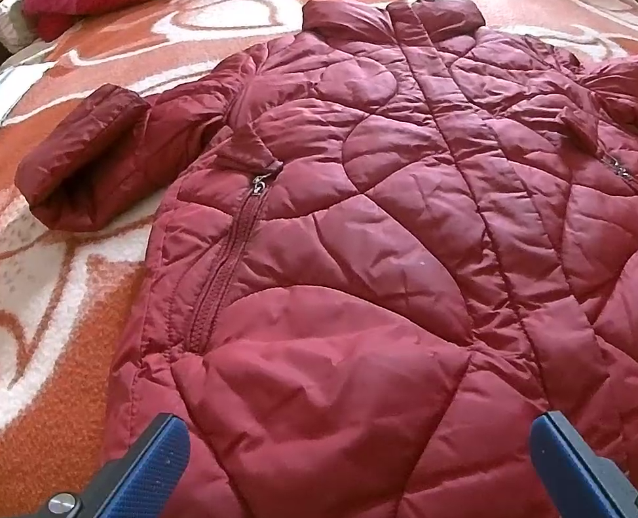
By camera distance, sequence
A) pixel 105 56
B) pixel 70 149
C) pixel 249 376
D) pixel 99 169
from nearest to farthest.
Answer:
pixel 249 376 < pixel 70 149 < pixel 99 169 < pixel 105 56

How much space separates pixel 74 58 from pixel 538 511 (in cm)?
102.4

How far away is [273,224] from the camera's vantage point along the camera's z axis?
27.0cm

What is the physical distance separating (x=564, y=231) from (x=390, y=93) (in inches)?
8.50

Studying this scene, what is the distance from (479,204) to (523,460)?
17.7 centimetres

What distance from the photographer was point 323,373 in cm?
18.3

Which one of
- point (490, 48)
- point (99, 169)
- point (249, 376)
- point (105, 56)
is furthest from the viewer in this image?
point (105, 56)

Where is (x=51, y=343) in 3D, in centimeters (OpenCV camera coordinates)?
(-22.2, 6.2, 27.3)

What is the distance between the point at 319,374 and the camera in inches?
7.20

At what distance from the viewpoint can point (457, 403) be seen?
0.573 feet

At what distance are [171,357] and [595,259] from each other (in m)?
0.271

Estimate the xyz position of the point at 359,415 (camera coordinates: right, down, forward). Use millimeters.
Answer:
(17, 68, 167)

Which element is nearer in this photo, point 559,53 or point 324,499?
point 324,499

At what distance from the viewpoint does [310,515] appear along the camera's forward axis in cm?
14.7

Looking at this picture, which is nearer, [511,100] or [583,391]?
[583,391]

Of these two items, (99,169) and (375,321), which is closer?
(375,321)

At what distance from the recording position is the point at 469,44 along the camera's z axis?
45.2cm

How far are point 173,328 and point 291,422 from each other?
9.7 centimetres

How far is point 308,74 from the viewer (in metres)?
0.407

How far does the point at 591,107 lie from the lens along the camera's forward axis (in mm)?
354

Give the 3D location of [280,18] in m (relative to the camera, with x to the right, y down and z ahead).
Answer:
(-0.077, -0.430, 0.627)

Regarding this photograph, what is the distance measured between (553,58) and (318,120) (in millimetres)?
355

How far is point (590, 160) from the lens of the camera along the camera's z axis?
29.2 cm
